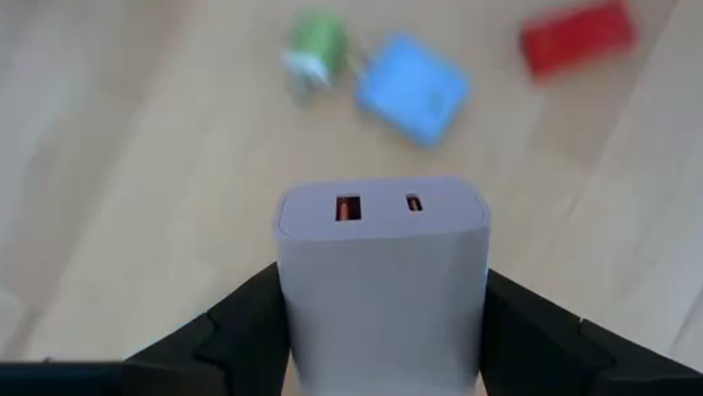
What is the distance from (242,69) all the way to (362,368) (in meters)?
0.242

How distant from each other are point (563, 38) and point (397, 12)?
10.3cm

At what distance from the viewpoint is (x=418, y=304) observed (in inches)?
3.18

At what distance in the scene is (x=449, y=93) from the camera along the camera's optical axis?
25.4 cm

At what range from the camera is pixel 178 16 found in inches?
11.17

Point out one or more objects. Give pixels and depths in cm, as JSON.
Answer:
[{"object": "red block", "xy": [578, 31], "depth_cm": 26.4}, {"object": "green plug", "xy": [313, 50], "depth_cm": 25.1}, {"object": "blue block", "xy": [413, 86], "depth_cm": 25.4}, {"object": "lilac-grey charger block", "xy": [383, 293], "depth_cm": 8.0}]

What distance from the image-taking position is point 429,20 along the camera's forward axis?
0.282m

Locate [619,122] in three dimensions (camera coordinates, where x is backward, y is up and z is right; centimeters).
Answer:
(-27.8, 4.8, 17.1)

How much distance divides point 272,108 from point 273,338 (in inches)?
8.71

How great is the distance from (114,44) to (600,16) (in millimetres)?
312

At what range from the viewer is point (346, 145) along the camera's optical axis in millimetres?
280

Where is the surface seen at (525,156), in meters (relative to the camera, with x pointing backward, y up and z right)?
(-0.278, 0.027, 0.112)

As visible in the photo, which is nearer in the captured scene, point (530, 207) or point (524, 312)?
point (524, 312)

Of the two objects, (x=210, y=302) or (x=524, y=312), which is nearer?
(x=524, y=312)

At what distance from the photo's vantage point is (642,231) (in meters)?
0.276

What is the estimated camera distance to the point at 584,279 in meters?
0.276

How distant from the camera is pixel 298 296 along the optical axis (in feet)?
0.265
